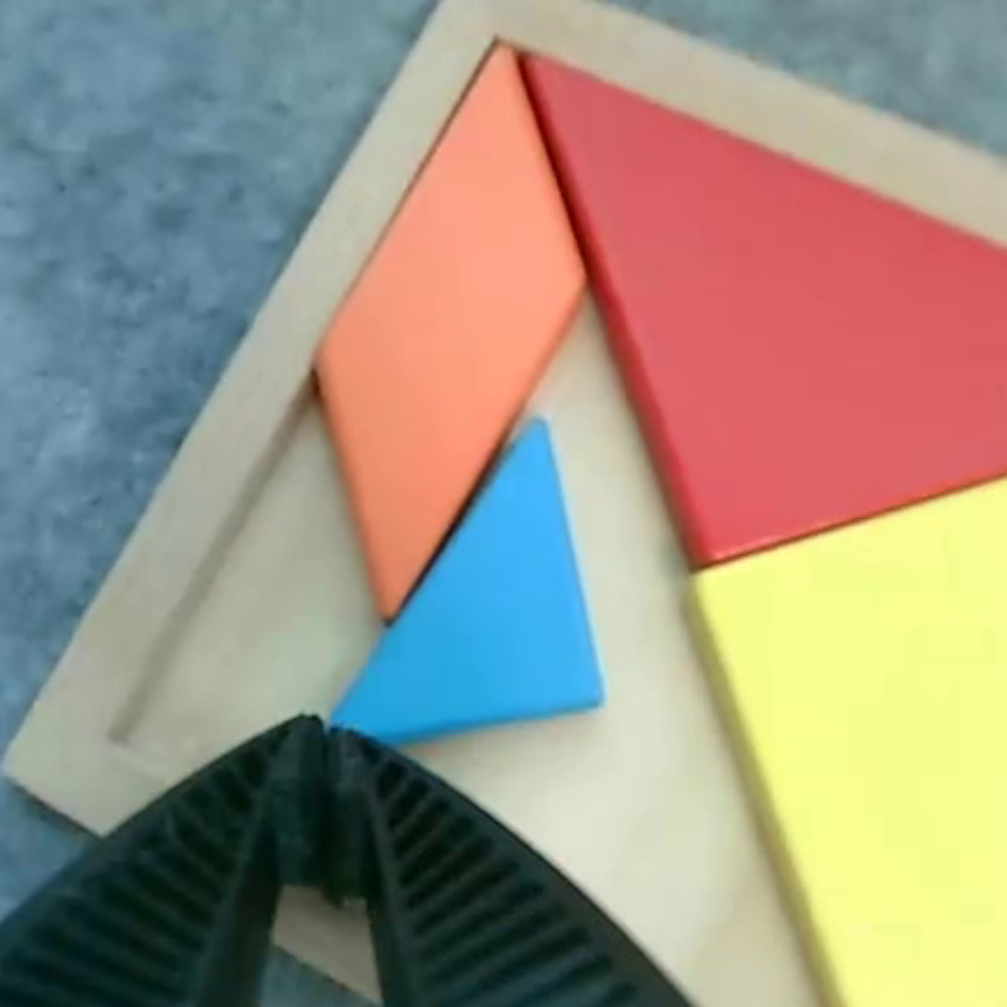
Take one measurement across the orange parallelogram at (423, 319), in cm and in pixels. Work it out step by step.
True size: about 2.6 cm
Endpoints: (358, 281), (535, 385)
Size in the image = sqrt((535 - 358)^2 + (385 - 281)^2) = 205 px
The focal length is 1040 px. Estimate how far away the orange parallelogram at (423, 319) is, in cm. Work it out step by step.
Depth = focal length * true size / size in the image = 1040 * 2.6 / 205 = 13.2 cm
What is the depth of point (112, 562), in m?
0.137
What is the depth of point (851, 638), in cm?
11.6
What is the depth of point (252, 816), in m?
0.106
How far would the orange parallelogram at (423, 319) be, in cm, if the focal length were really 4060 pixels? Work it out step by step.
Depth = focal length * true size / size in the image = 4060 * 2.6 / 205 = 51.5 cm
